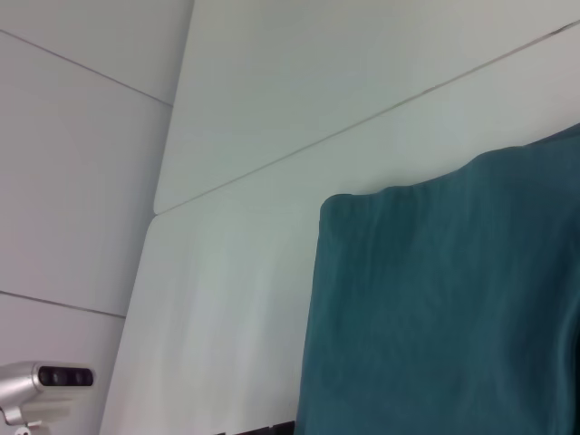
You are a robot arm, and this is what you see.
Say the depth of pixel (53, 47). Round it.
0.88 m
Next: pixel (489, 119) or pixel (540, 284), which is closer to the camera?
Pixel (540, 284)
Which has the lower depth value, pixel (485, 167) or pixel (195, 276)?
Pixel (485, 167)
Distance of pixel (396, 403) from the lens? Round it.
0.39 m
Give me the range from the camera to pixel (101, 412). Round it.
0.84 m
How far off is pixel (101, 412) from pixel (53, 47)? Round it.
0.58 m
